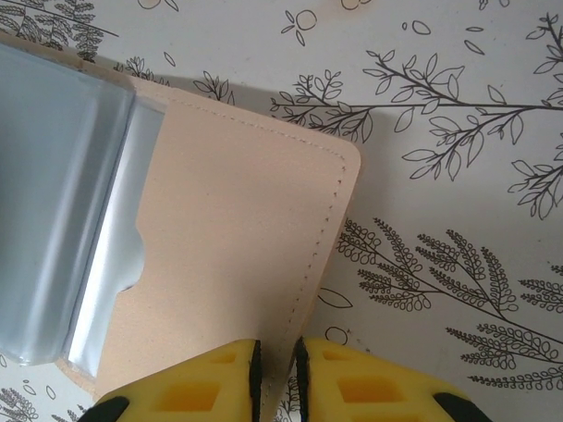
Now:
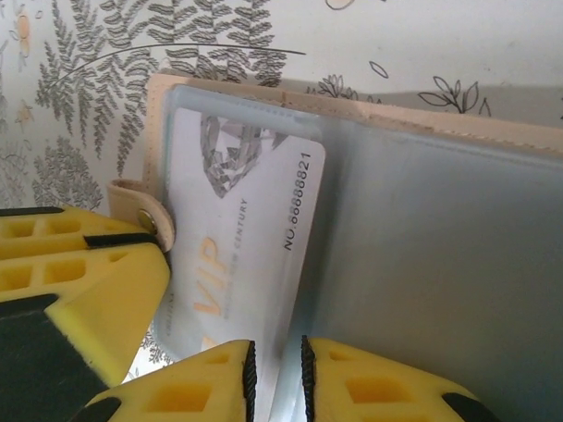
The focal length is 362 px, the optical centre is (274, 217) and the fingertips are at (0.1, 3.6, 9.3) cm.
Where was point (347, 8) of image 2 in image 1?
[152, 9]
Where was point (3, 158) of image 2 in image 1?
out of view
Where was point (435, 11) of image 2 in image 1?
[208, 27]
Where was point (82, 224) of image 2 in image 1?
out of view
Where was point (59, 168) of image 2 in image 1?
out of view
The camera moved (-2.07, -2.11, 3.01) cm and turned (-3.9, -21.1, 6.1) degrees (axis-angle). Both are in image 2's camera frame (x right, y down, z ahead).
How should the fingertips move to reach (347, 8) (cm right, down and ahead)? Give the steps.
Same point in image 1: (152, 9)
Lens distortion: small
With the camera's turn undone = (152, 9) rotated by (3.9, 21.1, -6.1) degrees = (266, -4)
Parallax in x = 266 − 347 = -81 px
Pixels from centre = 266 − 274 = -8 px
Depth = (focal length × move right − pixels from centre × move ahead) / parallax = (362 × (-2.07) − (-8) × 3.01) / (-81) = (-749.34 − (-24.08)) / (-81) = -725.26 / (-81) = 9.0 cm
Right of the camera = (x − centre x) × depth / focal length = (347 − 274) × 9.0 / 362 = 1.8 cm
Down from the camera = (y − centre y) × depth / focal length = (8 − 217) × 9.0 / 362 = -5.2 cm
From the fingertips = (right, down, depth) − fingertips = (1.8, -5.2, 9.0) − (0.1, 3.6, 9.3) = (1.7, -8.8, -0.3) cm
If I closed now, would that point be between the fingertips? no
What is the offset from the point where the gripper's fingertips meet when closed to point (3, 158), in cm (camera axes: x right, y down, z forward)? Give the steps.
Same point in image 1: out of view, so can't triangulate
Depth by eye ≈ 22.9 cm
Right of the camera ≈ -17.4 cm
Down from the camera ≈ -3.8 cm
From the fingertips = (right, down, depth) − fingertips = (-17.4, -3.8, 22.9) − (0.1, 3.6, 9.3) = (-17.5, -7.4, 13.6) cm
If I closed now, would that point be between the fingertips? no
